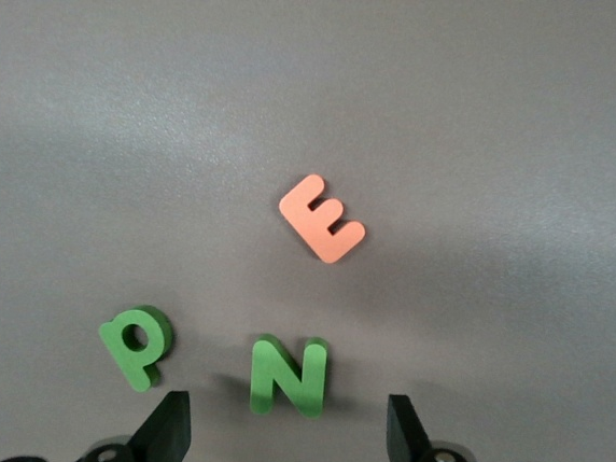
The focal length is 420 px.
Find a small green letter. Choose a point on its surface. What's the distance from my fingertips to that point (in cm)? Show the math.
Where the fingertips would meet: pixel (288, 420), depth: about 16.4 cm
Small green letter: pixel (135, 358), depth: about 16.9 cm
Forward = object depth - fingertip depth = 16.9 - 16.4 = 0.5 cm
Right of the fingertips: about -6.3 cm
Down from the fingertips: about -2.4 cm
Straight-line distance = sqrt(forward^2 + right^2 + down^2) = sqrt(0.5^2 + (-6.3)^2 + (-2.4)^2) = 6.8 cm
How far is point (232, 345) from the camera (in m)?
0.175
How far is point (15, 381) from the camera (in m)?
0.180
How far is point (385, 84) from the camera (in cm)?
15.9
